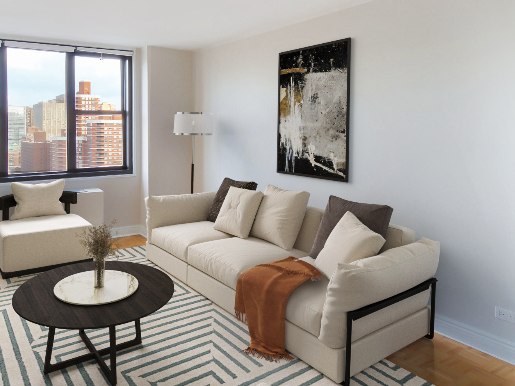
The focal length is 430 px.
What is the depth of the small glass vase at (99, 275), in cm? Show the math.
Edge pixels: (99, 258), (99, 288)
True size ~ 19.7 cm
Apparent size = 288 - 258 = 30 px
Distance = focal length * true size / apparent size = 430 * 19.7 / 30 = 282.4 cm
